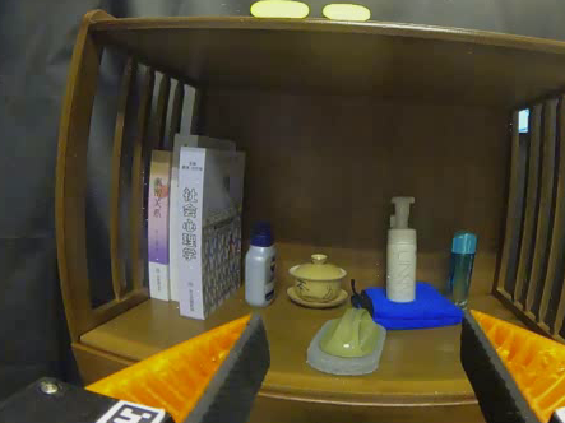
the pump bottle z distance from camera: 58.0 cm
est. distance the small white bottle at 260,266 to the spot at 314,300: 9.3 cm
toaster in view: no
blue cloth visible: yes
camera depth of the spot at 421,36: 30.0 cm
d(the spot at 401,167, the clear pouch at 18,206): can't see any clear pouch
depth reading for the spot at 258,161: 69.1 cm
